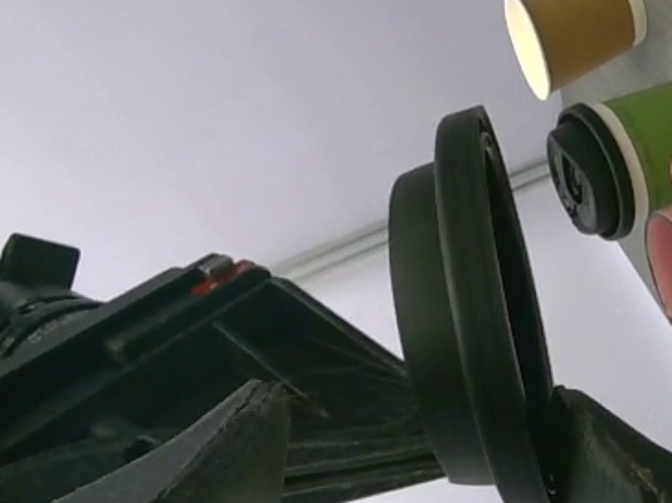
(1) does the spot at pixel 43,463 sit further than 92 mm away from the lens
Solution: Yep.
(2) Range to the spot at pixel 43,21, in millimeters? Answer in a sentence.
Solution: The camera is separated from the spot at pixel 43,21 by 772 mm.
(3) Tell me by how much the spot at pixel 186,243 is farther from the camera than the spot at pixel 364,346. I need it in millimeters. Answer in a sentence.
Solution: The additional distance from the camera to the spot at pixel 186,243, beyond the spot at pixel 364,346, is 828 mm.
(4) Camera distance of the spot at pixel 529,61, in millimeters? Answer in a sentence.
Solution: Seen from the camera, the spot at pixel 529,61 lies at a depth of 610 mm.
(5) Looking at this photo, what's the depth of the spot at pixel 212,41, in millimeters? Answer in a sentence.
Solution: The image puts the spot at pixel 212,41 at a depth of 818 mm.
(6) the depth at the spot at pixel 474,456, in millimeters? Answer in a sentence.
Solution: The estimated depth of the spot at pixel 474,456 from the camera is 126 mm.
(7) Distance of the spot at pixel 43,21 relative to the spot at pixel 474,456, in millimeters? Answer in a sentence.
Solution: Taking depth into account, the spot at pixel 474,456 and the spot at pixel 43,21 are 762 mm apart.
